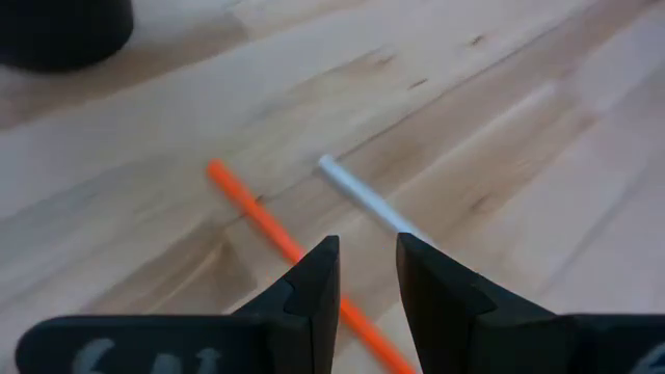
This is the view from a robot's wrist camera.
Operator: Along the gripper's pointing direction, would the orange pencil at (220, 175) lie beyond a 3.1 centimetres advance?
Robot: yes
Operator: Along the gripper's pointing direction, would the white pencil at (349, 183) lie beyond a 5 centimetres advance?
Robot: yes
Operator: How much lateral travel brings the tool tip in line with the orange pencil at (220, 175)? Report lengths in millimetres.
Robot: left by 69 millimetres
